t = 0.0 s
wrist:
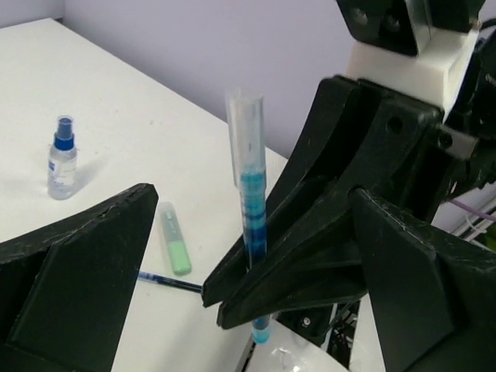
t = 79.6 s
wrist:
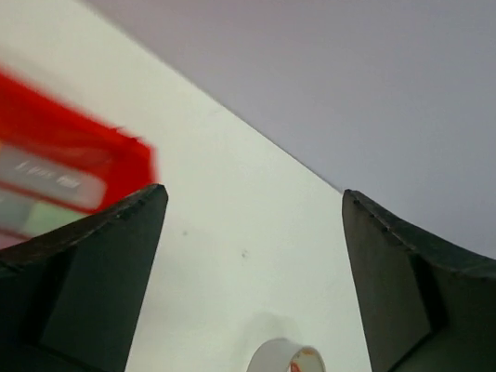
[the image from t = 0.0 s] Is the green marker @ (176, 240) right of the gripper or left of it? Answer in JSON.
{"value": "left"}
